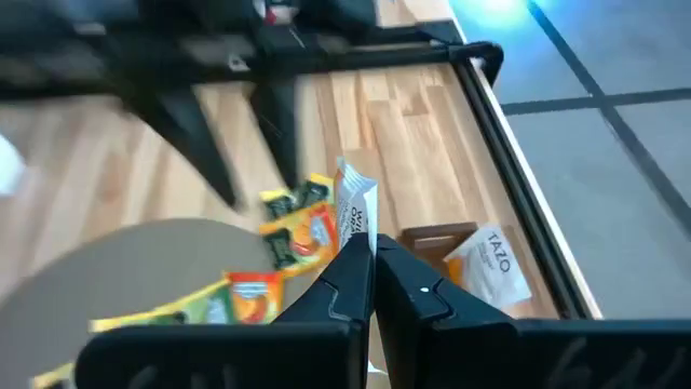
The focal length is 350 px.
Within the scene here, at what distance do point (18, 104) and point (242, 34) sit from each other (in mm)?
536

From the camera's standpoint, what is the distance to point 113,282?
14.22 inches

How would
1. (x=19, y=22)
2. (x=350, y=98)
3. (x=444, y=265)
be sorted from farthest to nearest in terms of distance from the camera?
(x=350, y=98), (x=444, y=265), (x=19, y=22)

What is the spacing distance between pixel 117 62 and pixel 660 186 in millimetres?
1852

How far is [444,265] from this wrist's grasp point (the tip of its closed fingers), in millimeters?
258

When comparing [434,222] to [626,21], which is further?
[626,21]

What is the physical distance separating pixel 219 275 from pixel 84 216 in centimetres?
18.7

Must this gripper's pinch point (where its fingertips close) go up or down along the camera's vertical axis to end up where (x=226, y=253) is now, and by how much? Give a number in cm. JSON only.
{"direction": "down", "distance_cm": 4.5}

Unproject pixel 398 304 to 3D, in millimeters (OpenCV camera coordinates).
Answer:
(12, 24, 76)

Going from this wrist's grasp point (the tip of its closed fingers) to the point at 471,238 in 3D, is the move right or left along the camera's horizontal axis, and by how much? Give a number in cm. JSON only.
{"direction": "right", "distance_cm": 10.6}

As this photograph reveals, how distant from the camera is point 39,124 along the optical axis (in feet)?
1.594

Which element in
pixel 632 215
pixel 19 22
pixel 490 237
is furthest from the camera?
pixel 632 215

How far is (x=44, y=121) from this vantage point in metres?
0.489

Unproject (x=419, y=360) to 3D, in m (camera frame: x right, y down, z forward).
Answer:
(0.014, 0.031, 0.065)

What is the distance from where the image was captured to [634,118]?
1595 mm

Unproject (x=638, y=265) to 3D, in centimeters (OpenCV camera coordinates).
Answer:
(104.0, 25.2, 122.5)

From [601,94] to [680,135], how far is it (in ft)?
1.172

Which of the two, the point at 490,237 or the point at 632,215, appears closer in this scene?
the point at 490,237

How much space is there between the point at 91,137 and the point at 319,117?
1.014ft

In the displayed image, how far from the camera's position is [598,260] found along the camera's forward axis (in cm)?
123.2

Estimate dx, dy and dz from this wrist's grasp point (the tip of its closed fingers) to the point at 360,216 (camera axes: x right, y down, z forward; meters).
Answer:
(-0.005, -0.011, 0.005)

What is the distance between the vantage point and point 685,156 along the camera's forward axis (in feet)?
4.844

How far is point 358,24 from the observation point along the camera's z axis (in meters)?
0.200

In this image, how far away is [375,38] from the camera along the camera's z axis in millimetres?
545

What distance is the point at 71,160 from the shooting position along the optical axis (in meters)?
0.450

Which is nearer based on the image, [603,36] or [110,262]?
[110,262]

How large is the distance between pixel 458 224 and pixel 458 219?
77mm
